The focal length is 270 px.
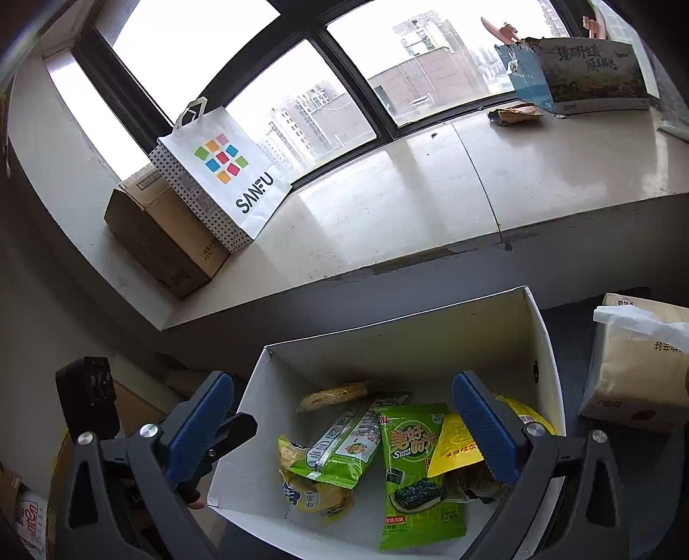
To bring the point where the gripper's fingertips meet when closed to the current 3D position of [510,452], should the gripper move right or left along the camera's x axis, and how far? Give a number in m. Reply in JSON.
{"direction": "right", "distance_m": 0.050}

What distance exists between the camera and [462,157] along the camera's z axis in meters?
0.34

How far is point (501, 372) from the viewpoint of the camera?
232 mm

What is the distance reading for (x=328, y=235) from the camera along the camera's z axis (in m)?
0.40

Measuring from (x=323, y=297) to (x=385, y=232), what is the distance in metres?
0.11

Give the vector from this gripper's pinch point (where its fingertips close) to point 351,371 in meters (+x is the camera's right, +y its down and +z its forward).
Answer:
(0.013, 0.049, 0.172)

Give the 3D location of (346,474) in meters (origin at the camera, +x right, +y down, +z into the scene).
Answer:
(0.006, 0.151, 0.190)

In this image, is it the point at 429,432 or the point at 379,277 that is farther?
the point at 379,277

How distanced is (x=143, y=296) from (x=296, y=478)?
30.69 inches

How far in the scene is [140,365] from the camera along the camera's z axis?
3.276ft

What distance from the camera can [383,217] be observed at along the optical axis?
34.3cm

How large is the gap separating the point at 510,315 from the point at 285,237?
0.45 meters

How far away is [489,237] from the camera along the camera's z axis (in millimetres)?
213

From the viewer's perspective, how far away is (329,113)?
2.163 ft

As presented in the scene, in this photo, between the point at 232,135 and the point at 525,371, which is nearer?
the point at 525,371

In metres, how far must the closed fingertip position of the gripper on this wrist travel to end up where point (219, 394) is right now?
0.06

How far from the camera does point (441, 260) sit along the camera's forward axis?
247 mm

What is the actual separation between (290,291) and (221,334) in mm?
295

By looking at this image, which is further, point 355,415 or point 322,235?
point 322,235

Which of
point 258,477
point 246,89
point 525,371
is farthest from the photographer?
point 246,89

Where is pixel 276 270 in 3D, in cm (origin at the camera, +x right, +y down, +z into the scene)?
(-10.4, -4.6, 43.0)

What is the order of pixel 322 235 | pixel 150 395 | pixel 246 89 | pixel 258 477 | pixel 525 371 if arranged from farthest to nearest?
pixel 150 395, pixel 246 89, pixel 322 235, pixel 258 477, pixel 525 371

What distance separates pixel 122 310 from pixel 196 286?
0.38 meters

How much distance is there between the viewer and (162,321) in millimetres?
738

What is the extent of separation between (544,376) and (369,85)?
756 mm

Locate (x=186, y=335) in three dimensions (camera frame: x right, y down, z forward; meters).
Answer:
(-0.433, 0.106, 0.656)

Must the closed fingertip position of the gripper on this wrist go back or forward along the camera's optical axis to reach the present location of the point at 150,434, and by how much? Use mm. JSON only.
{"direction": "back", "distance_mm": 70}
